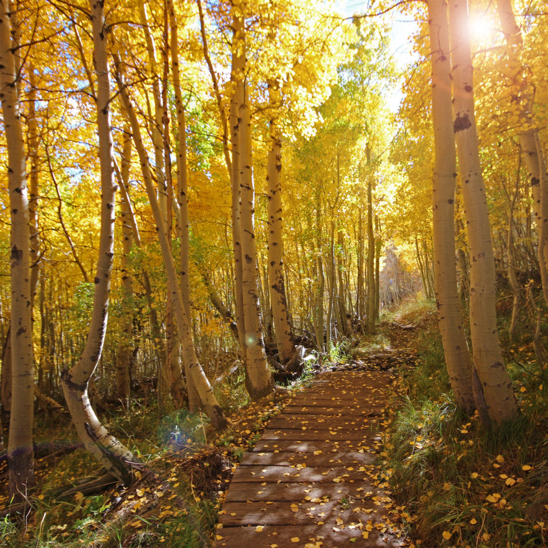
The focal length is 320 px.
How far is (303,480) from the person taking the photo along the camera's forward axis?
115 inches

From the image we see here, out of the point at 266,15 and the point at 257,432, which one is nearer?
the point at 257,432

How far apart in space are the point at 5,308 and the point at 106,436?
999 centimetres

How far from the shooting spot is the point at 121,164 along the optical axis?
7.48 meters

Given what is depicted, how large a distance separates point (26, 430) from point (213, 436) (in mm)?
2316

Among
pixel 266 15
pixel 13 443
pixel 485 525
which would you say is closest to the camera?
pixel 485 525

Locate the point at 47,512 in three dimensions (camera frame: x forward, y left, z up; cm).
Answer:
(338, 242, -255)

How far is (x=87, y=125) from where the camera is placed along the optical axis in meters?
6.83

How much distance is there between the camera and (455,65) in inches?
118

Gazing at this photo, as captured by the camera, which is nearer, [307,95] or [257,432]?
[257,432]

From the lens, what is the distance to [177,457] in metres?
3.90

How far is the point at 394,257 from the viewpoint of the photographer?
27734mm

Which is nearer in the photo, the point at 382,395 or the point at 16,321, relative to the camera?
the point at 16,321

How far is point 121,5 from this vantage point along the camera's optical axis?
4449mm

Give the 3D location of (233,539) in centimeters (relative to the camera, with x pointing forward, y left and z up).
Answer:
(229, 29, -192)

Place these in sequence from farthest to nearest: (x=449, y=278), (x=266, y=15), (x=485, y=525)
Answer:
(x=266, y=15) → (x=449, y=278) → (x=485, y=525)

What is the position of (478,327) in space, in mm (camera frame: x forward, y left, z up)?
(2893, -1871, -487)

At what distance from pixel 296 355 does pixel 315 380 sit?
2.47ft

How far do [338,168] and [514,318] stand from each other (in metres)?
5.78

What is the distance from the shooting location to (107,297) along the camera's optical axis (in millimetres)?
3453

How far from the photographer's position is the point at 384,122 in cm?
1047

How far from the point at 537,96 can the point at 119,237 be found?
30.5 feet

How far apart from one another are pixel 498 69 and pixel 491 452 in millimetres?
4575
